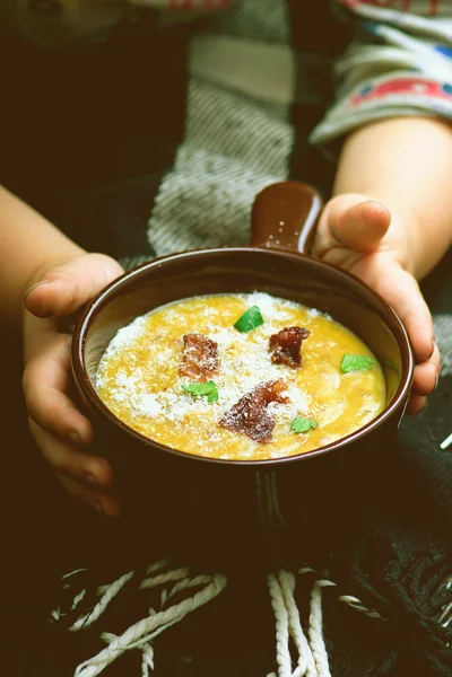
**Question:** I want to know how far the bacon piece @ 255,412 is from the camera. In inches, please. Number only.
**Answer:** 19.5

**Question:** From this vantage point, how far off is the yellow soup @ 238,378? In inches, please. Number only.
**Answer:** 20.6

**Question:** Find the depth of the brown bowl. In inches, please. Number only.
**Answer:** 17.9

